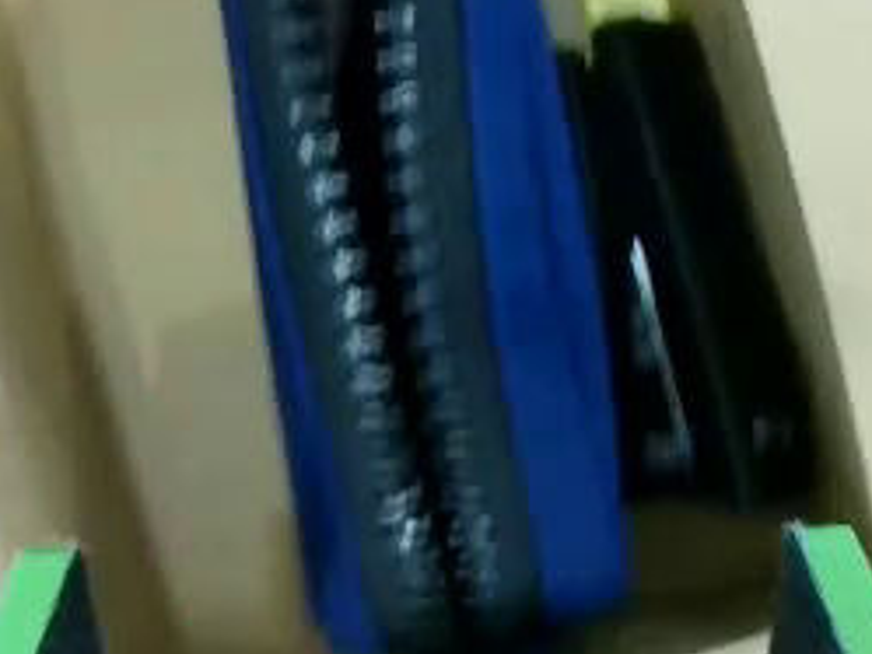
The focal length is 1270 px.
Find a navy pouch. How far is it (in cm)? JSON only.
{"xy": [404, 134], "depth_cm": 24.2}
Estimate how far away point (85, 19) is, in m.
0.345
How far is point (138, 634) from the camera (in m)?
0.315
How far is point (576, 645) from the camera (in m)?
0.269
